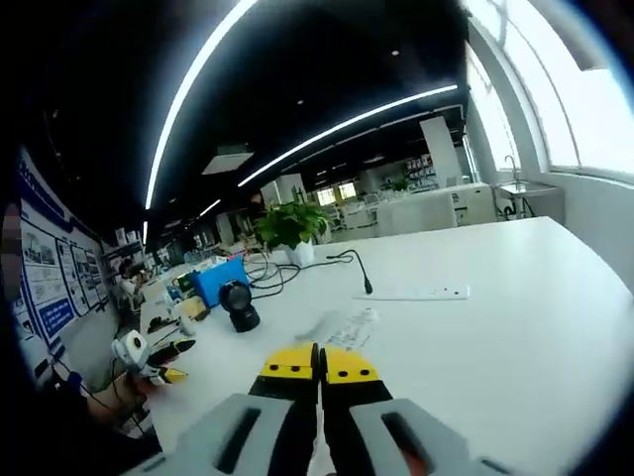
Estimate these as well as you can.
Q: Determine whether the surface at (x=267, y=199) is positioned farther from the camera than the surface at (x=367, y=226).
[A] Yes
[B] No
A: [A]
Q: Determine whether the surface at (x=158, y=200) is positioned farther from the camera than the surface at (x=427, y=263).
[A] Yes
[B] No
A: [A]
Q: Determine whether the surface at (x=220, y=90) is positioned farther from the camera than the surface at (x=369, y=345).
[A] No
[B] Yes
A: [B]
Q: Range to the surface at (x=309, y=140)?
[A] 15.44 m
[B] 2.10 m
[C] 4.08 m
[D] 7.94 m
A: [C]
